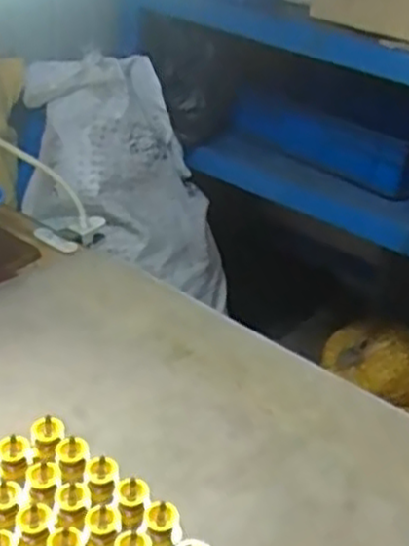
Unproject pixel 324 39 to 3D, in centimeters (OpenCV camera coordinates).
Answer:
(21.7, -42.1, 126.4)

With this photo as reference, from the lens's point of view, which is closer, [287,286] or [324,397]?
[324,397]

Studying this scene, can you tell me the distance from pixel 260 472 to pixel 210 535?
0.281 feet

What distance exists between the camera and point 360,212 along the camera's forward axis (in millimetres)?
1380

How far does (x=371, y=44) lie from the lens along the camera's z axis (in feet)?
3.925

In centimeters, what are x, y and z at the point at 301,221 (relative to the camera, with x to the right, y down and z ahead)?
(24.2, -12.8, 178.0)

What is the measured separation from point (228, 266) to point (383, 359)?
50.1 cm

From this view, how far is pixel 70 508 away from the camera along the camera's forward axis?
0.550m

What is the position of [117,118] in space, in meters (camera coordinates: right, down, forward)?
(-0.148, -0.263, 1.215)

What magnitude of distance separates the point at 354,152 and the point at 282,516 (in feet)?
2.913

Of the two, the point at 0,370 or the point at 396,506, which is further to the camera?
the point at 0,370

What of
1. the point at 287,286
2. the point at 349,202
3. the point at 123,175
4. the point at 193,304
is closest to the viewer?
the point at 193,304

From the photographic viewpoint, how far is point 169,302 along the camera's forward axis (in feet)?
2.833

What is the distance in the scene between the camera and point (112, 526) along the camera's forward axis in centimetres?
53.4

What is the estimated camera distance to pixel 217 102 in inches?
54.14

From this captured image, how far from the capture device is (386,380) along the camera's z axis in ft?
5.085

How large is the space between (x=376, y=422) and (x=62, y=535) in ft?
1.106

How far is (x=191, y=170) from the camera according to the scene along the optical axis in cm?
143.0

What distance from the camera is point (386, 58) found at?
3.935 ft

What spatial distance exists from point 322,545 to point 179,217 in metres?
0.786

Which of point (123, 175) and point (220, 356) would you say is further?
point (123, 175)

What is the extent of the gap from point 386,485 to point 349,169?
828 millimetres

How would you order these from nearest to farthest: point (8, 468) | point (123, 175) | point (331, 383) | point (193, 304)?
point (8, 468) < point (331, 383) < point (193, 304) < point (123, 175)
